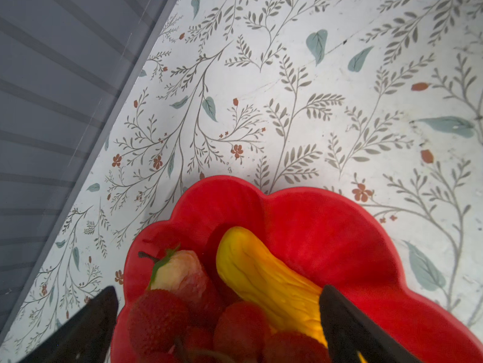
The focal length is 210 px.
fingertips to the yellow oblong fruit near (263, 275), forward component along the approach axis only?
Close to 1.8 inches.

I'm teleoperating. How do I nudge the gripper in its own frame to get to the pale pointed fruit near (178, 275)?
It's 1.2 inches left, 2.1 inches down and 2.2 inches forward.

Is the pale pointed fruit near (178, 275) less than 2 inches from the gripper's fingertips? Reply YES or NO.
NO

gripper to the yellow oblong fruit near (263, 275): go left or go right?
Going by the photo, right.

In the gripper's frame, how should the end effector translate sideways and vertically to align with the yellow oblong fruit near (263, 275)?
You'd move 1.4 inches right and 1.7 inches down.

